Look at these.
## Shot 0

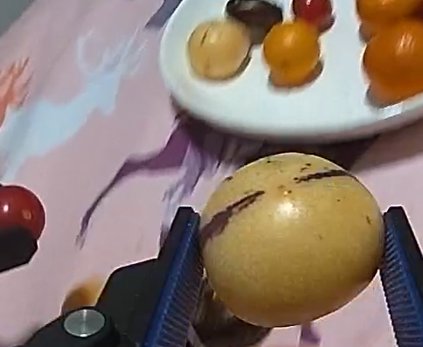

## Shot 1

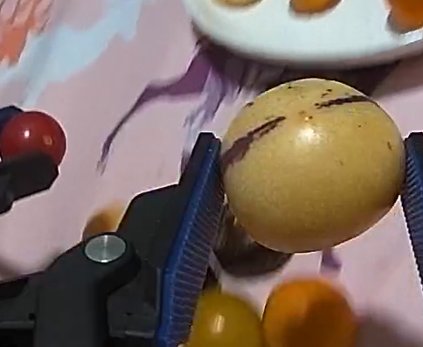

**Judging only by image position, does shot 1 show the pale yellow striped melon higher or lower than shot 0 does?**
higher

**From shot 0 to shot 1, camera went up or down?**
down

